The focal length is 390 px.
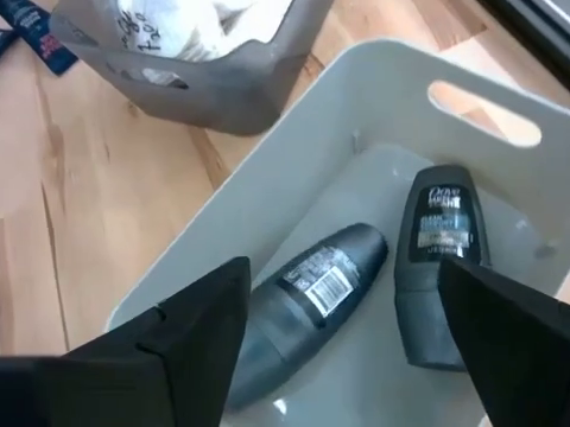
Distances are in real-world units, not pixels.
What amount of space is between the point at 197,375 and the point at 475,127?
0.177 m

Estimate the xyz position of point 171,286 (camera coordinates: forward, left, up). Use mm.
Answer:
(177, 50, -32)

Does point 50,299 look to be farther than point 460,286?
Yes

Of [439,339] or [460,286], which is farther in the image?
[439,339]

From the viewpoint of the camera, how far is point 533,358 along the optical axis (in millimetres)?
66

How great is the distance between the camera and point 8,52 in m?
0.386

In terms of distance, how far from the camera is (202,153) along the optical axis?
0.941 feet

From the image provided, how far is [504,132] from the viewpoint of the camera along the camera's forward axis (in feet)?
0.780

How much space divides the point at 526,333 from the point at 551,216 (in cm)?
15.2

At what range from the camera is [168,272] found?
0.171m

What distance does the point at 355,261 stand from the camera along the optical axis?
0.207 meters

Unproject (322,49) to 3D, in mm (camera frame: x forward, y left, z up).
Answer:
(298, -30, 128)

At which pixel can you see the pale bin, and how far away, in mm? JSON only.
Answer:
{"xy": [556, 141], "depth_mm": 160}

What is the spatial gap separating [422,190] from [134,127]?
0.740 ft

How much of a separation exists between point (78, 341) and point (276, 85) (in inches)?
7.97

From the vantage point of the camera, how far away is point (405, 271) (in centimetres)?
18.2

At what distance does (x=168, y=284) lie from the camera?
0.175m
